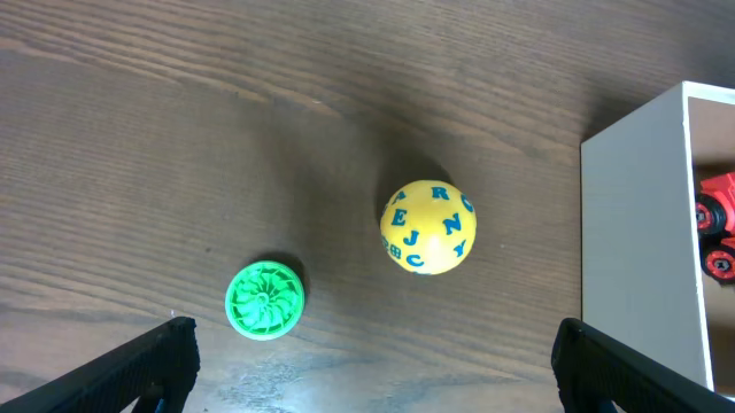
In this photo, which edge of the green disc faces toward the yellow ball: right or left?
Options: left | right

right

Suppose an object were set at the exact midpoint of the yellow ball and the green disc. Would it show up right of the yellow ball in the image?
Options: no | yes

no

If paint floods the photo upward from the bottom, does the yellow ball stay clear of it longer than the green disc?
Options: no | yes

yes

